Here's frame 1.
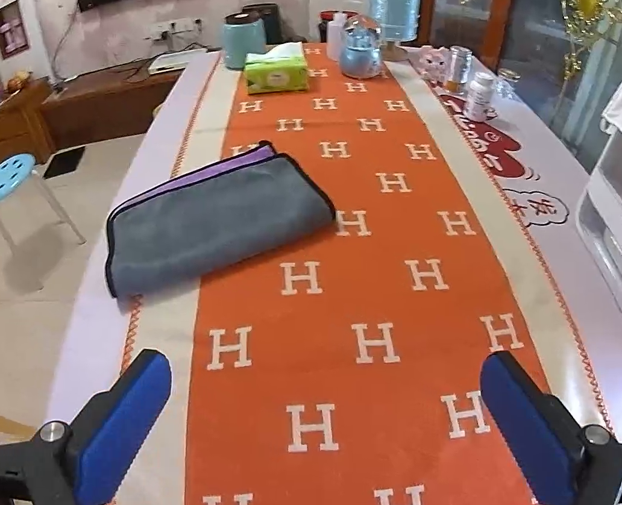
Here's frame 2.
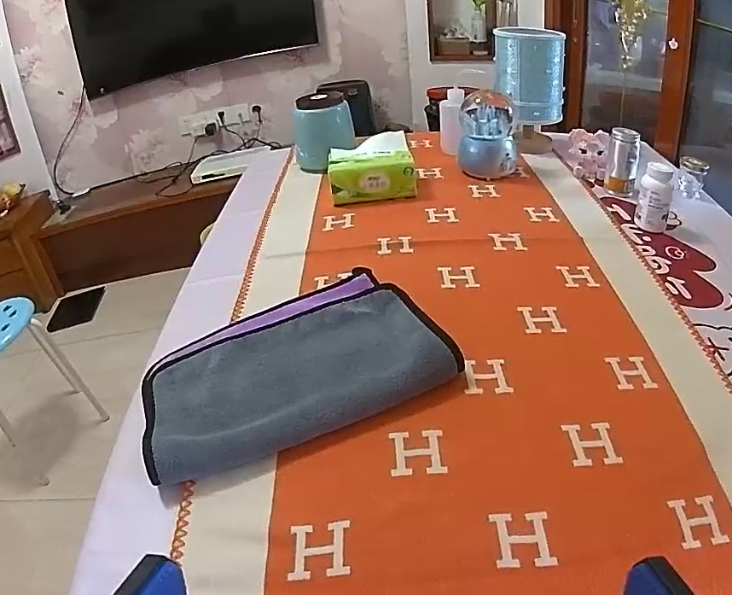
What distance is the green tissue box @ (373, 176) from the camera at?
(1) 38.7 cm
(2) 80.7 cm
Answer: 2
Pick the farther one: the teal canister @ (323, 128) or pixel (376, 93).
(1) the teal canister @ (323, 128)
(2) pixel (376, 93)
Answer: 2
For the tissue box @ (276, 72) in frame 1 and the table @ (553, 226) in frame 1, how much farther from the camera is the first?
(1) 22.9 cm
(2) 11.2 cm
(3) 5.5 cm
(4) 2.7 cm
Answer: 1
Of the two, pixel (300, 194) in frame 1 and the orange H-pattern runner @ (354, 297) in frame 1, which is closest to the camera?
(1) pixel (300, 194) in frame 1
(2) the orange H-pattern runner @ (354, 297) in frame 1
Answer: 2
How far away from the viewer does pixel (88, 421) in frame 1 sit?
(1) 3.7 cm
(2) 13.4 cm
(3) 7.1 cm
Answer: 3
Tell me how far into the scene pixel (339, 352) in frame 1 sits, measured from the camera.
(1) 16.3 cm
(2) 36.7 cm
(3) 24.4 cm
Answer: 2
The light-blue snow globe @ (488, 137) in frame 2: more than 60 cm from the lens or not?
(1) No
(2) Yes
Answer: 2
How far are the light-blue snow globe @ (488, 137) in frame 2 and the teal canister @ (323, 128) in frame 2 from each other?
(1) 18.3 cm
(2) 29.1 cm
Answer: 2
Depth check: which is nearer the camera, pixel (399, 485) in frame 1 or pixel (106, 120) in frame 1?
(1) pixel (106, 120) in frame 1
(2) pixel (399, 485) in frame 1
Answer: 2
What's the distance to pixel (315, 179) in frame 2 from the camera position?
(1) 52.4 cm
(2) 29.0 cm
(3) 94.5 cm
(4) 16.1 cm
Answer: 3
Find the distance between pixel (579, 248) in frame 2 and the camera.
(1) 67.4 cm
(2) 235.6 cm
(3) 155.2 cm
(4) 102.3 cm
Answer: 1
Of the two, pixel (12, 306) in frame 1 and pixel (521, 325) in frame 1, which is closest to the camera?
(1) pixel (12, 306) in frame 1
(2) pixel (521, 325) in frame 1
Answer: 2
